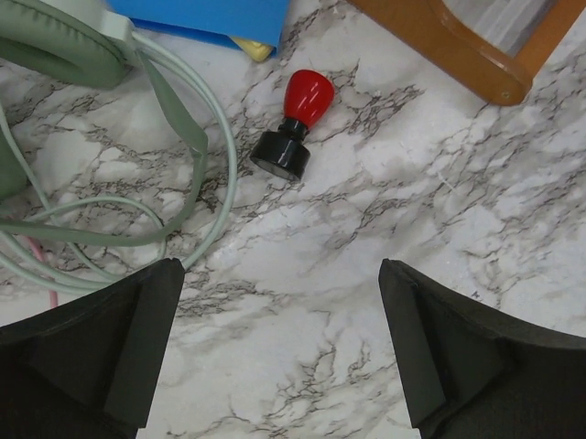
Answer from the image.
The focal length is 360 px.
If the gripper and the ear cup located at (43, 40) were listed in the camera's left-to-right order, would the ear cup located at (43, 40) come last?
No
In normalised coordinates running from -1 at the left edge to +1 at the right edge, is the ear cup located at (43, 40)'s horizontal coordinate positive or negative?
Negative
